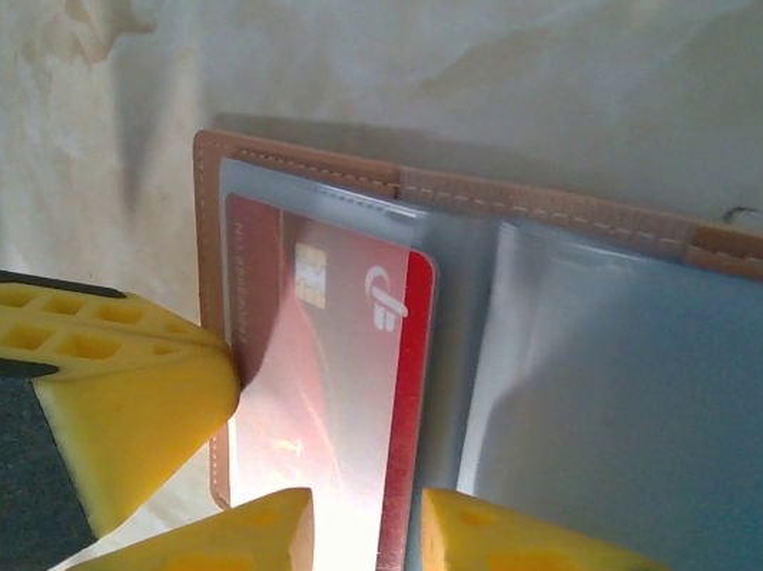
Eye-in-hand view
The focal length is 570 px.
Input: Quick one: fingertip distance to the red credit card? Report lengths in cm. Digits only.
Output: 3.9
